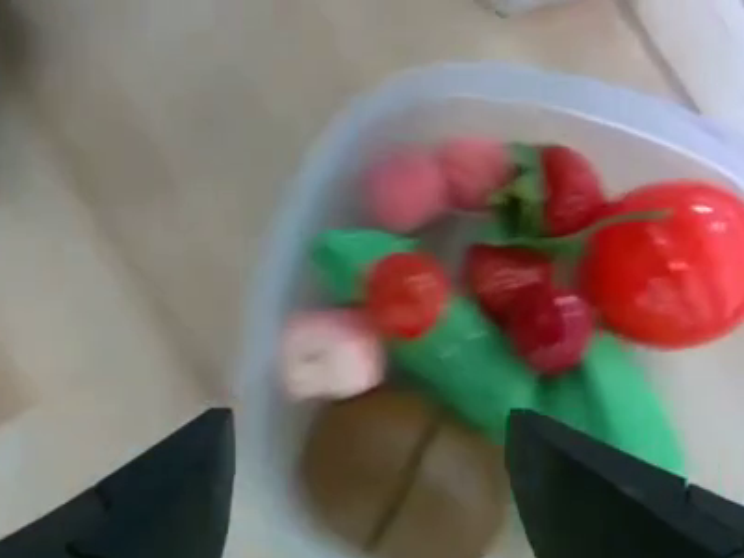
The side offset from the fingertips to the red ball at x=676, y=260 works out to 8 cm right.
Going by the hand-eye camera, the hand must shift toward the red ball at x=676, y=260 up.
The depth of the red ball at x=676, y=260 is 16 cm.
